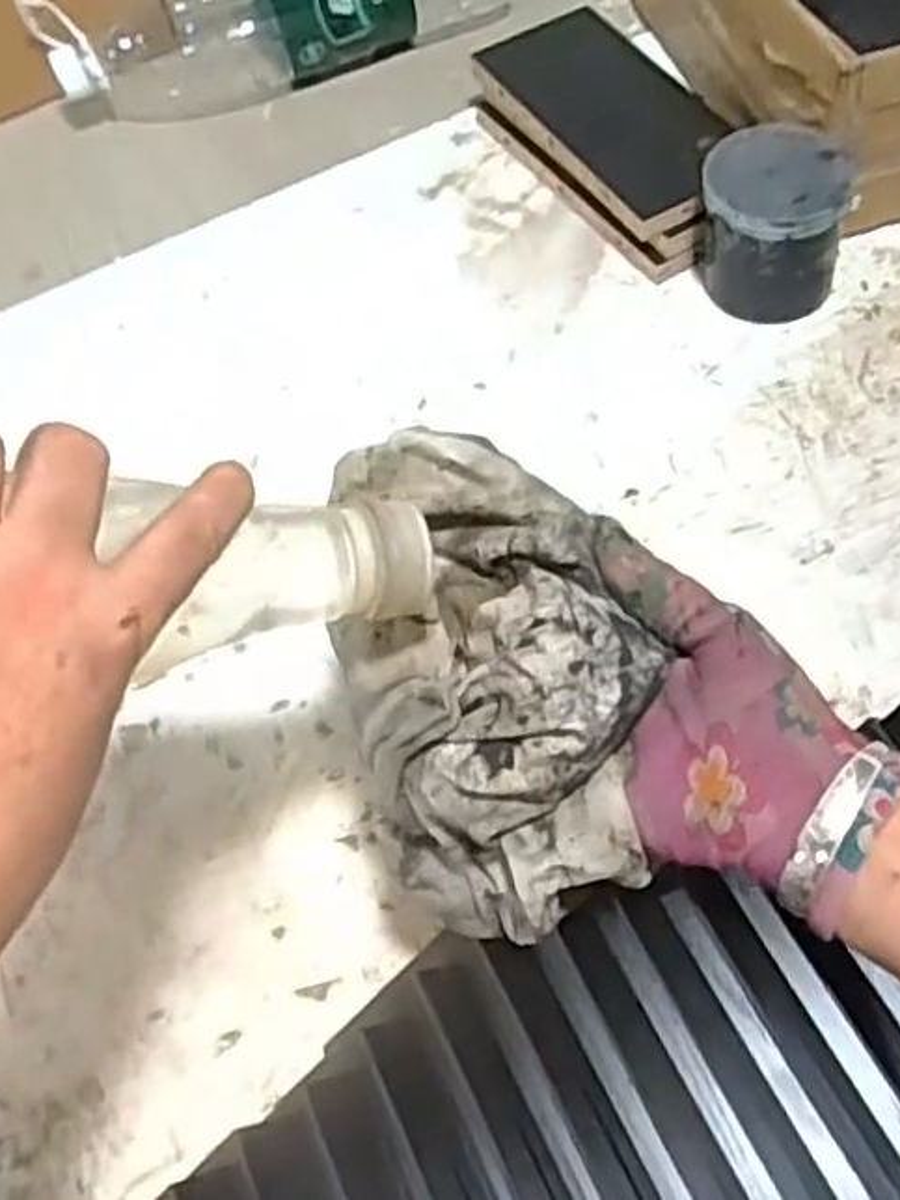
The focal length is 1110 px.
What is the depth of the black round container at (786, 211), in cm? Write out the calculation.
Edges: (777, 123), (777, 324)
True size ≈ 11.7 cm
Size in the image = 324 − 123 = 201 px
Depth = focal length × true size / size in the image = 1110 × 11.7 / 201 = 64.6 cm
